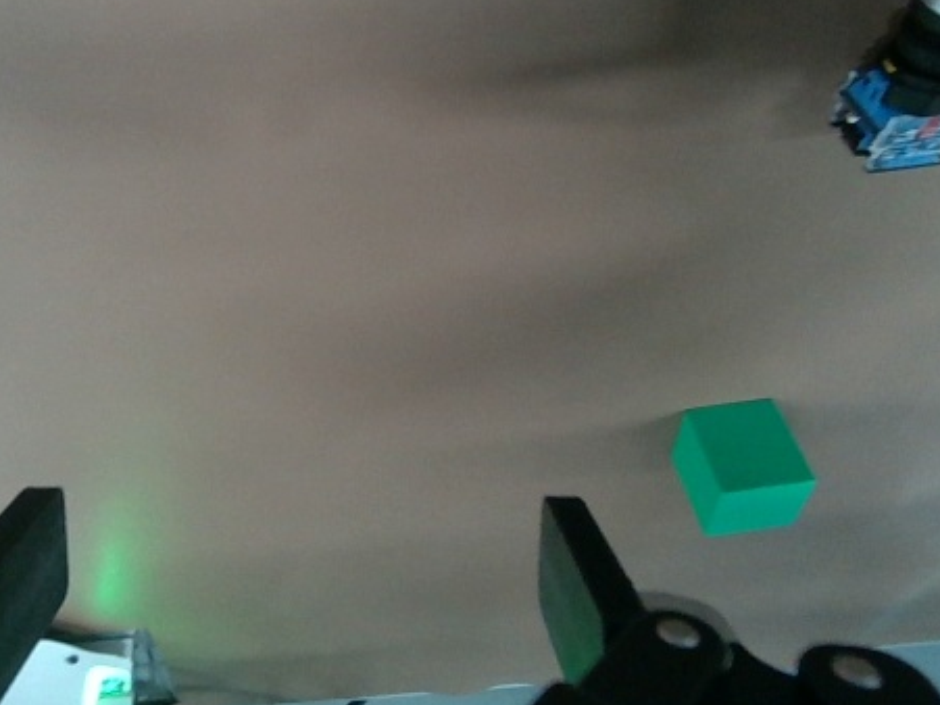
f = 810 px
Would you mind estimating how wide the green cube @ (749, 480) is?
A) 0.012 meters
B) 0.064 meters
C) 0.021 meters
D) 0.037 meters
B) 0.064 meters
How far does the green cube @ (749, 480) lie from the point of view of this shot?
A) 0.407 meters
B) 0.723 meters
A) 0.407 meters
